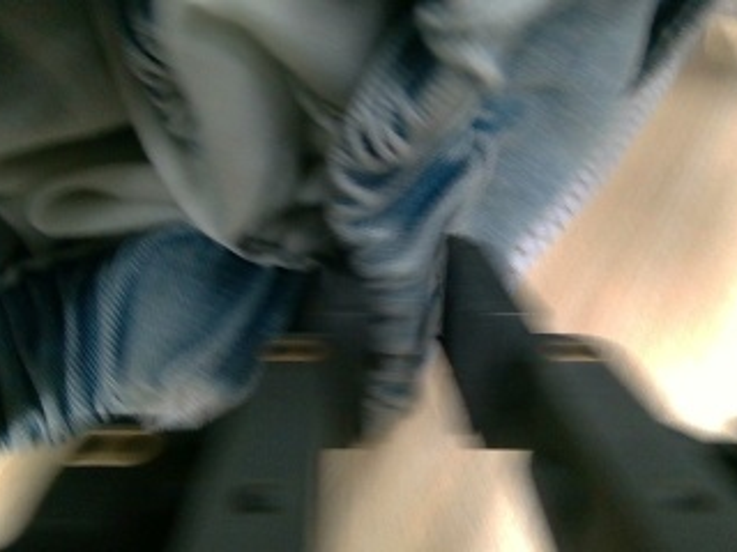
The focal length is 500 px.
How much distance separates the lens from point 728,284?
5.69 inches

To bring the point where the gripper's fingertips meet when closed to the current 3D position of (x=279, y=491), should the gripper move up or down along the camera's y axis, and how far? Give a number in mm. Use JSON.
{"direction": "down", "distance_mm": 19}

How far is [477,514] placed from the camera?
0.384 feet

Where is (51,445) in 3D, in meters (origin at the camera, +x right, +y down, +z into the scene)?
(-0.070, 0.037, 0.109)

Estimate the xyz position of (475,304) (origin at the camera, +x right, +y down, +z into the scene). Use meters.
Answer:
(0.018, 0.005, 0.083)

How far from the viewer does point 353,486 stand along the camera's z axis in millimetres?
120

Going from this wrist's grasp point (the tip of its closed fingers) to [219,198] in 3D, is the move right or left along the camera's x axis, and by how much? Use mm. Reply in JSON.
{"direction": "left", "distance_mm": 40}

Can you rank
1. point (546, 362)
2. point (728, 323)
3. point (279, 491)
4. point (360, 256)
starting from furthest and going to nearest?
1. point (728, 323)
2. point (360, 256)
3. point (546, 362)
4. point (279, 491)

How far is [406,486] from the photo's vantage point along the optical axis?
12.0 cm

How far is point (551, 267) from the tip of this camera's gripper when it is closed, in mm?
57

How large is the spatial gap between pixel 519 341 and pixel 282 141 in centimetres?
5.5

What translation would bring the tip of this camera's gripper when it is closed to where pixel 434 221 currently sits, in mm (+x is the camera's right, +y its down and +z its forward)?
(2, -12, -17)

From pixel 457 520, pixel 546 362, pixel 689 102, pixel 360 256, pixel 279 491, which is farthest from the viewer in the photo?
pixel 689 102

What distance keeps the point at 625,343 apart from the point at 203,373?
0.360ft

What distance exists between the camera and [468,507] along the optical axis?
0.12m

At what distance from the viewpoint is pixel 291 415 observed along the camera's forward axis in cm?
6.0

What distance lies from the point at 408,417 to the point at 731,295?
0.333 feet

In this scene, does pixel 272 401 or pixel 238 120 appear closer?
pixel 272 401

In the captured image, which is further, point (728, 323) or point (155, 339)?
point (728, 323)

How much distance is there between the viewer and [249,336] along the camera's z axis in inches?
4.52

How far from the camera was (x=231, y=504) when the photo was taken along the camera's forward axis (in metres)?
0.05

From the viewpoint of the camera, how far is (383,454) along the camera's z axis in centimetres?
12.4

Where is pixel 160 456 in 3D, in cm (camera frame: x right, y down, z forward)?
(-2.4, 2.1, 5.8)

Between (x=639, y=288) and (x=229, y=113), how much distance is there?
12.1 centimetres

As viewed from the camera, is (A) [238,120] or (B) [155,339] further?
(B) [155,339]

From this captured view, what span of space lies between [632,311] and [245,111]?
0.12 metres
